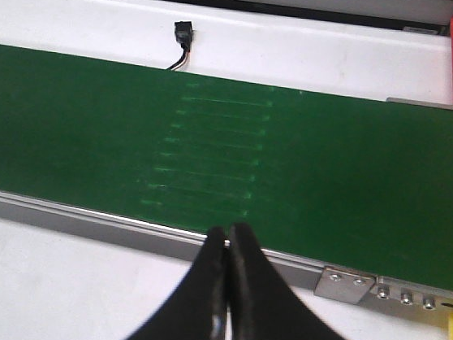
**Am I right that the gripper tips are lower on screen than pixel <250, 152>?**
Yes.

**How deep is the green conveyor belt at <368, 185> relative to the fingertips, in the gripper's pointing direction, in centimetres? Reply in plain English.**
The forward distance from the fingertips along the approach axis to the green conveyor belt at <368, 185> is 17.1 cm.

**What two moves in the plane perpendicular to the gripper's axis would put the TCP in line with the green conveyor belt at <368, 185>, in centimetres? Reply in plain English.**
The alignment correction needed for the green conveyor belt at <368, 185> in the gripper's frame is 10.0 cm right and 6.0 cm down.

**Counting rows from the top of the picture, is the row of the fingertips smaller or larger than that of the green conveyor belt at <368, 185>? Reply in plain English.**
The row number is larger for the fingertips.

